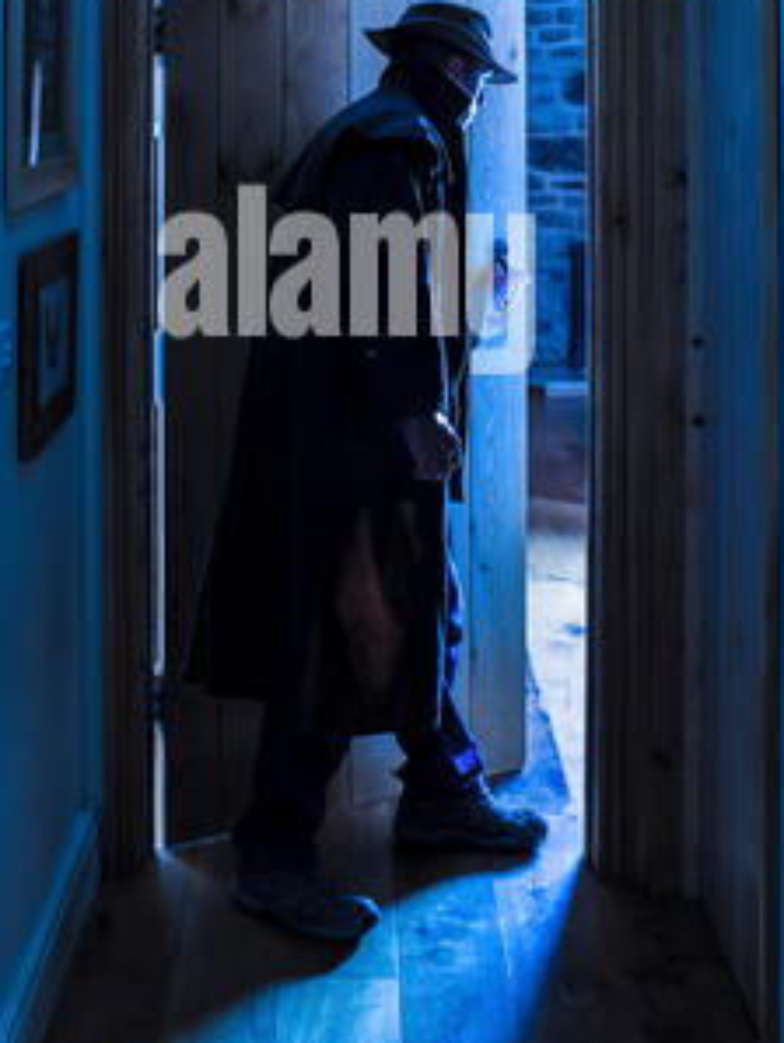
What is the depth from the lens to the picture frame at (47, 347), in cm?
278.1
